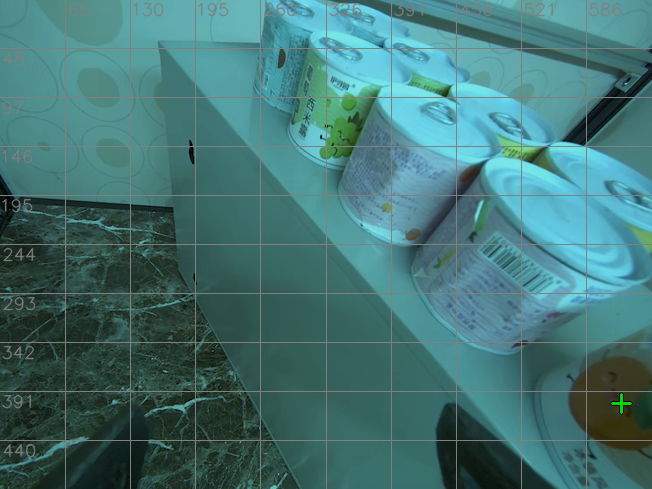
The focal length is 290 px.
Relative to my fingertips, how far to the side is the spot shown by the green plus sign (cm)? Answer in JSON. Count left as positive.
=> {"left_cm": -12.3}
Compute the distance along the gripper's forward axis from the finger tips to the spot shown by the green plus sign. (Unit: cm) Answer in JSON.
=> {"value_cm": 1.0}
